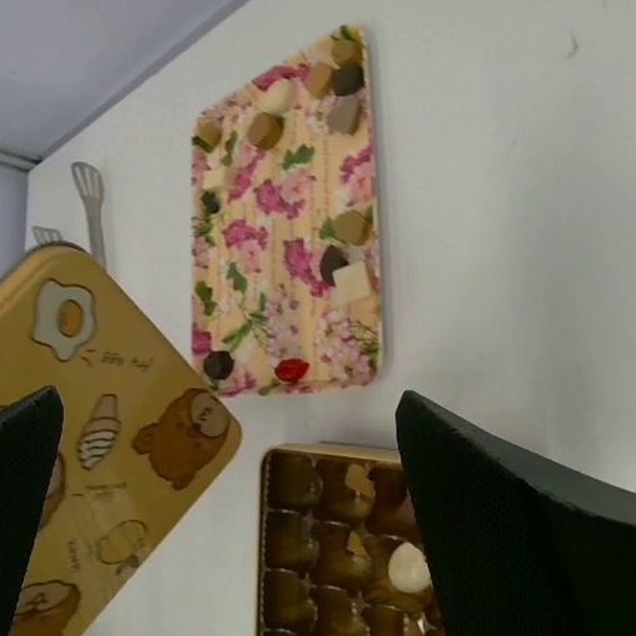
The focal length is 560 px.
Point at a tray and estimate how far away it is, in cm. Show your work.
Pixel: (284, 211)
Edge pixels: (275, 67), (289, 391)
Size in pixels = sqrt((289 - 275)^2 + (391 - 67)^2) = 324 px
Physical size ≈ 29.3 cm
Depth = focal length * physical size / size in pixels = 560 * 29.3 / 324 = 50.6 cm
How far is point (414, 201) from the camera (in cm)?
40.1
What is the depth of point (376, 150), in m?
0.43
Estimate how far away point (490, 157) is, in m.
0.36
